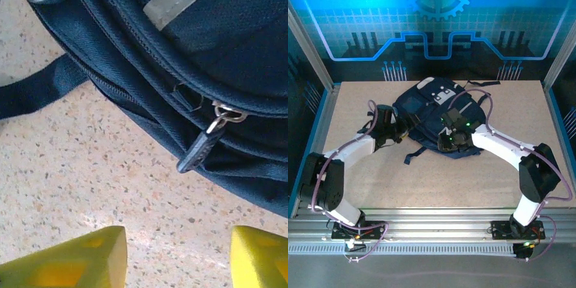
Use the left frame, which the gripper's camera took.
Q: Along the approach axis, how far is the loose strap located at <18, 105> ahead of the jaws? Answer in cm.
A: 12.6 centimeters
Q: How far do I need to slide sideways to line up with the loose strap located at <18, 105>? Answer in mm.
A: left: 105 millimeters
